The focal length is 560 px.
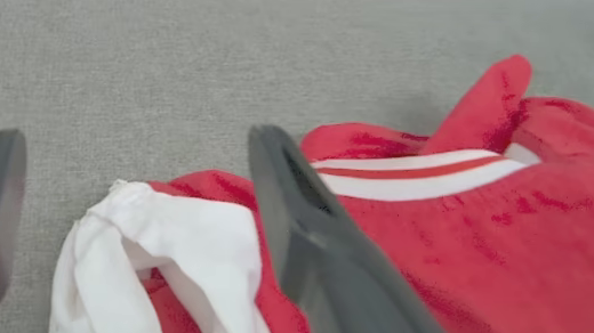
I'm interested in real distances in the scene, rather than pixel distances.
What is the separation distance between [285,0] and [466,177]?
214 millimetres

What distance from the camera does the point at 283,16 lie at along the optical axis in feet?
1.290

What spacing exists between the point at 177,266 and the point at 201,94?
0.150m

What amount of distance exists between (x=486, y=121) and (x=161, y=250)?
0.587ft

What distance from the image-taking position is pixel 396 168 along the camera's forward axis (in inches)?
9.93

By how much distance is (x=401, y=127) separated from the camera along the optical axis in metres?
0.346

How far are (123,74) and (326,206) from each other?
0.858 ft

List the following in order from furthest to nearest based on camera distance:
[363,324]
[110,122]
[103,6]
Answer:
[103,6] → [110,122] → [363,324]

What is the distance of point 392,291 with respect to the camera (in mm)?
74

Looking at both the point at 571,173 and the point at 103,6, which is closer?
the point at 571,173

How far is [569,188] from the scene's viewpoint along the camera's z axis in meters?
0.248

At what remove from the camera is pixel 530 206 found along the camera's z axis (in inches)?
9.56

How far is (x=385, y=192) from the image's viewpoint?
241 millimetres

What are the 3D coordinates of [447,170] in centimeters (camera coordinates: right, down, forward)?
(5.7, 0.0, 25.0)

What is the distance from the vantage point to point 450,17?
0.441m

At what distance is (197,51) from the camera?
0.347 metres

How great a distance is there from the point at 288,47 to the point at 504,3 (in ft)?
0.652

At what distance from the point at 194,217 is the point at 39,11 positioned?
0.218 metres

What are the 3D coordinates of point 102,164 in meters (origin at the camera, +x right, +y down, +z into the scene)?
(-0.096, 0.001, 0.276)

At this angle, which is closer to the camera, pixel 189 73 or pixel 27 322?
pixel 27 322

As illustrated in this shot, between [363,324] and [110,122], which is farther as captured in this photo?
[110,122]

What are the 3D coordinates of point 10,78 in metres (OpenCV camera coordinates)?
(-0.162, -0.047, 0.295)

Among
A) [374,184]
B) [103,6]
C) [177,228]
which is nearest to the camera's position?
[177,228]
